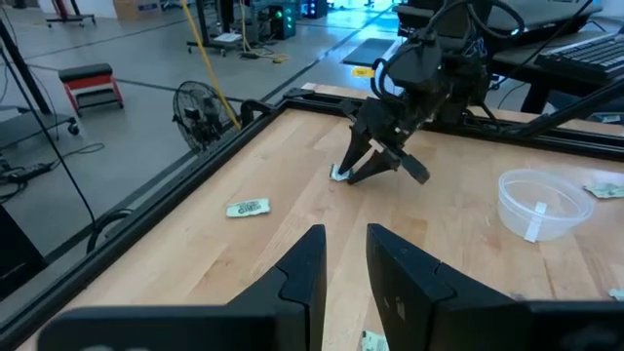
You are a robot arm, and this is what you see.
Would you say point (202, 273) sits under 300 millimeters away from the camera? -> no
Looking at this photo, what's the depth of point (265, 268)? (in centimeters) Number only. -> 37.2
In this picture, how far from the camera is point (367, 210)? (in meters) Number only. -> 0.458
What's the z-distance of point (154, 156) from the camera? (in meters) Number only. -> 2.226
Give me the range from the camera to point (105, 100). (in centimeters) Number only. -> 292.1
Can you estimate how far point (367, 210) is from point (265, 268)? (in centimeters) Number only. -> 17.0
